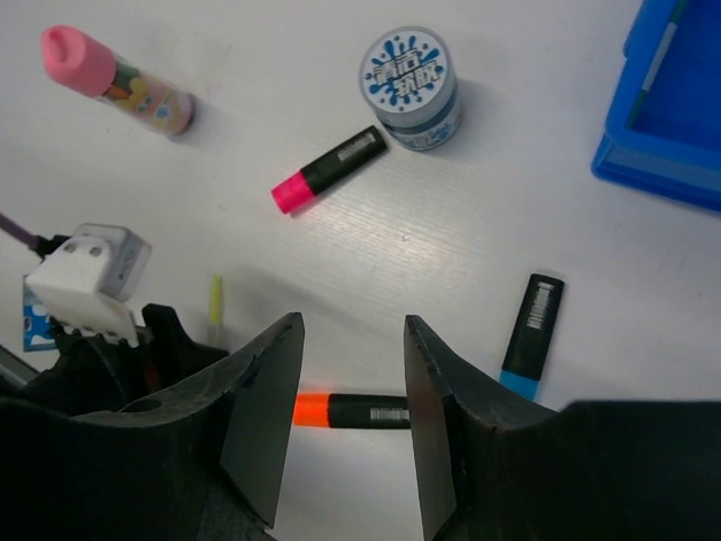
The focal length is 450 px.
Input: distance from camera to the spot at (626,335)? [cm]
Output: 30.7 centimeters
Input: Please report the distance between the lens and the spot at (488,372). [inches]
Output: 13.2 inches
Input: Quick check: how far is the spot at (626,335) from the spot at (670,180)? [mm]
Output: 107 millimeters
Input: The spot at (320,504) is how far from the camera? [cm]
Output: 37.1 centimeters
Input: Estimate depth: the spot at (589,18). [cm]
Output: 32.8 centimeters
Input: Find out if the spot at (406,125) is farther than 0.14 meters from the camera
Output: Yes
